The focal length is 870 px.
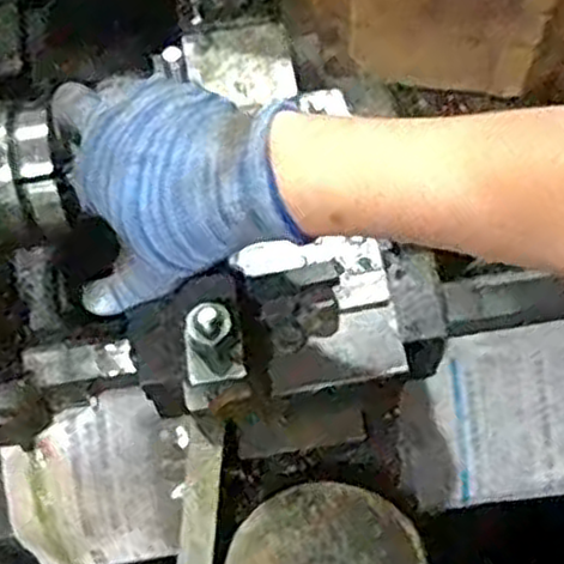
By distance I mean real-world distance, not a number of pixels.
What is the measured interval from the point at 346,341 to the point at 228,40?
0.240 m

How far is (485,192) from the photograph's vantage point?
321 millimetres

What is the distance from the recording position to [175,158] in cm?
37.5

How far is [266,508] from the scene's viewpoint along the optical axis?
1.399 feet

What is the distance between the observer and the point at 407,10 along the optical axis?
680 millimetres

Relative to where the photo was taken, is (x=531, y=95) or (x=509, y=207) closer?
(x=509, y=207)

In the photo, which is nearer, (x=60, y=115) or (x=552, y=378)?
(x=60, y=115)

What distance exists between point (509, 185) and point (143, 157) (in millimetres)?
156

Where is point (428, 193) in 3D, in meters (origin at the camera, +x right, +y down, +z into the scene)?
(0.055, -0.032, 0.331)

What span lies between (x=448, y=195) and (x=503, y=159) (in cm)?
2.4

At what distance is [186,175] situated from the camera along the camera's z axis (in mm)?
371

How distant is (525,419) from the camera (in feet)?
1.959

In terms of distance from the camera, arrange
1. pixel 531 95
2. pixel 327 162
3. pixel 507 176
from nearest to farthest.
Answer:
pixel 507 176 → pixel 327 162 → pixel 531 95

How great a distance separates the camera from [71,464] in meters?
0.598

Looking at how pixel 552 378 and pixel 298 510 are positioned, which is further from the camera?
pixel 552 378

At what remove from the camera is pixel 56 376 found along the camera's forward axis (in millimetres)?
524

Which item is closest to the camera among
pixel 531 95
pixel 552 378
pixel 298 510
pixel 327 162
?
pixel 327 162

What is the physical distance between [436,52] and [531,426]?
30.9 centimetres

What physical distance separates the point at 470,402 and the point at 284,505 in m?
0.216

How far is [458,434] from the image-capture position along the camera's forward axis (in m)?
0.596

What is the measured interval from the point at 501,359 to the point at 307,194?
11.78 inches

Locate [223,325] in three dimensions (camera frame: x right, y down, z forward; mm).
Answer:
(-26, 20, 386)

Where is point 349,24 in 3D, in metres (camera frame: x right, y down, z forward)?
(0.052, -0.197, 0.697)
